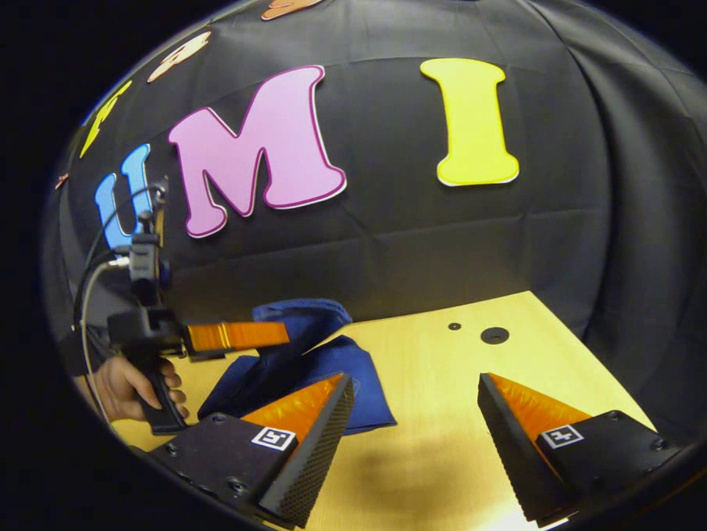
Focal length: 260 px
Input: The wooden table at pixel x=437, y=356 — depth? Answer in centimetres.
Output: 38.5 centimetres, roughly.
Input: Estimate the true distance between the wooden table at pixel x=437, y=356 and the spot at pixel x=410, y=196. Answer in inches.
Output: The distance is about 12.6 inches.
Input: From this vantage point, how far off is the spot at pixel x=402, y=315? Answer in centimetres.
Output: Approximately 53.5 centimetres.
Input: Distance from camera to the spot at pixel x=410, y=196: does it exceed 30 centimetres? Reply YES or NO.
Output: YES
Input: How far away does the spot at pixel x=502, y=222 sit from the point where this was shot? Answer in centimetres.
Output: 41.2 centimetres.
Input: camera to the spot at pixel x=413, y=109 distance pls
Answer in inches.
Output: Close to 13.9 inches.
